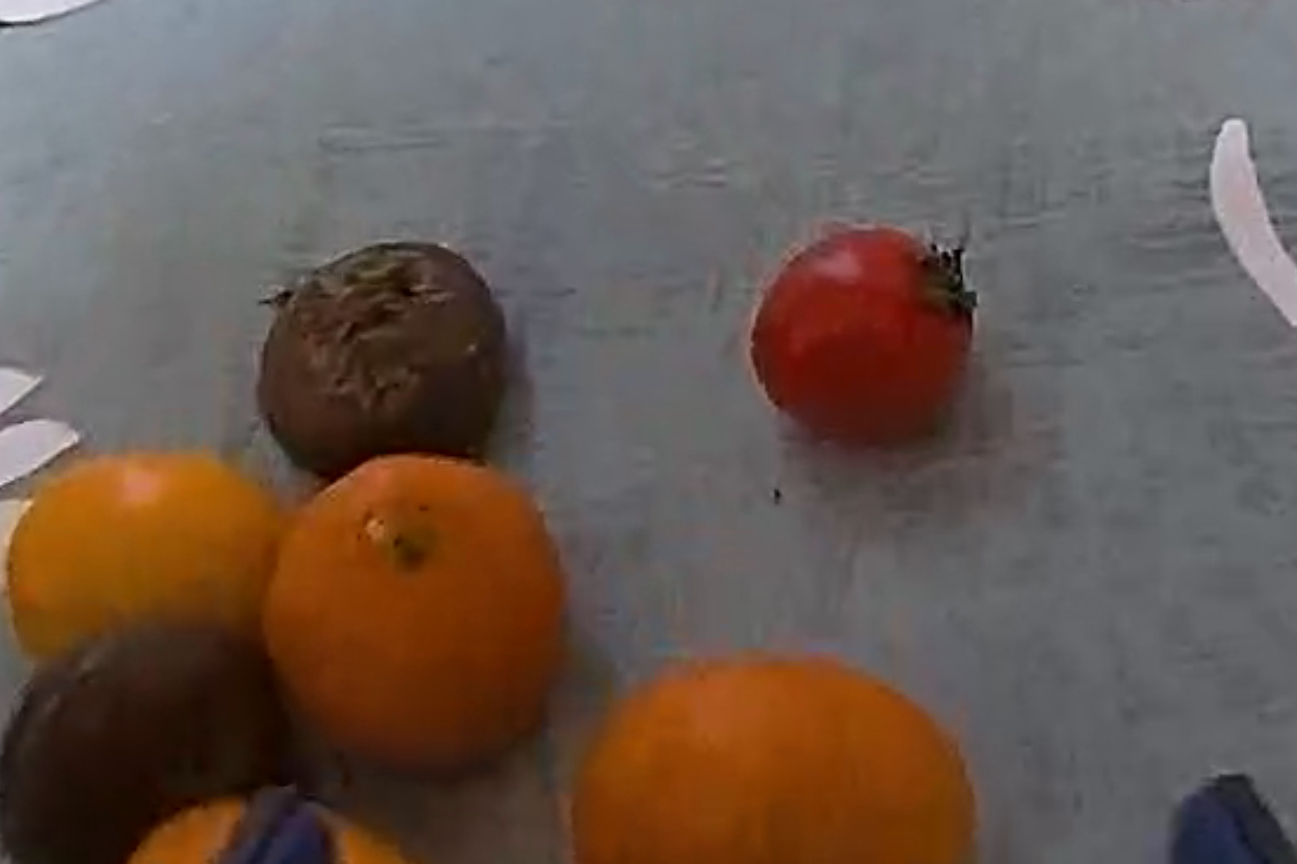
**Question:** In the camera image, which way does the gripper travel when it goes straight from the dark brown fruit at (382, 354) over to the red tomato at (865, 333): left or right?
**Answer:** right

**Question:** Horizontally speaking, is the red tomato at (865, 333) between the dark brown fruit at (382, 354) and the left edge of the image?
**Answer:** no

